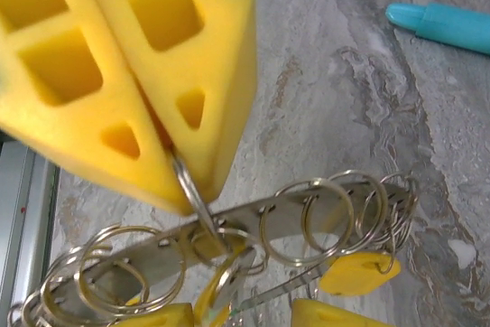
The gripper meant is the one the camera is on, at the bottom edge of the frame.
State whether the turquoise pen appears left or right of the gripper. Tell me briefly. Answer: Right!
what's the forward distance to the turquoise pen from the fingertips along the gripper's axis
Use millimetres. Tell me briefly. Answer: Around 297 millimetres to go.
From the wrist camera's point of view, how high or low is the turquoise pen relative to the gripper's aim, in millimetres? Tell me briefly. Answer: Looks like 62 millimetres up.
